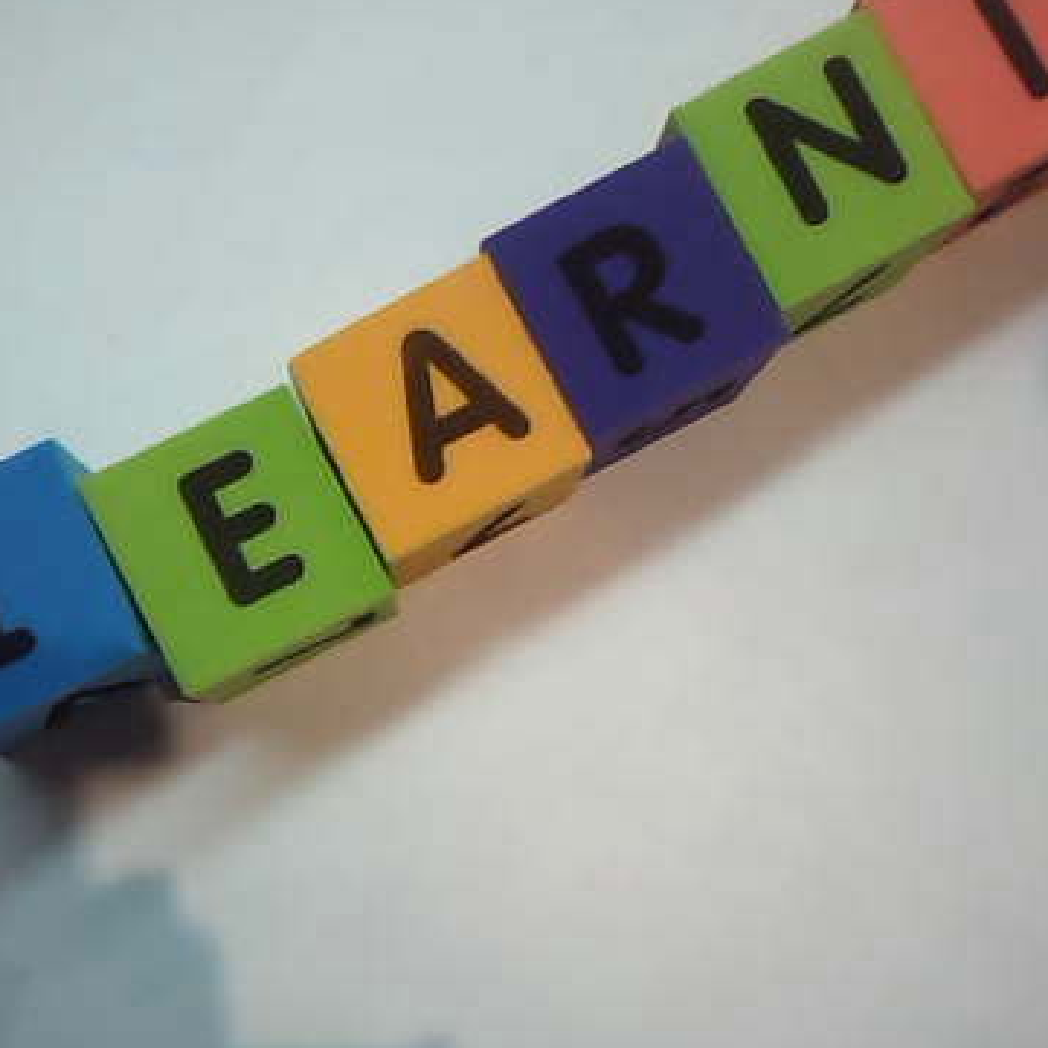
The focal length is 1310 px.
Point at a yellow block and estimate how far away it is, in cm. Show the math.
Pixel: (439, 413)
Edges: (340, 475), (545, 366)
Size in pixels = √((545 - 340)² + (475 - 366)²) = 232 px
Real size ≈ 5.0 cm
Depth = focal length · real size / size in pixels = 1310 · 5.0 / 232 = 28.2 cm
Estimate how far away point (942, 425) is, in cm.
33.8
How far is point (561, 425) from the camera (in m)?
0.280
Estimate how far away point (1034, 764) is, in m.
0.333
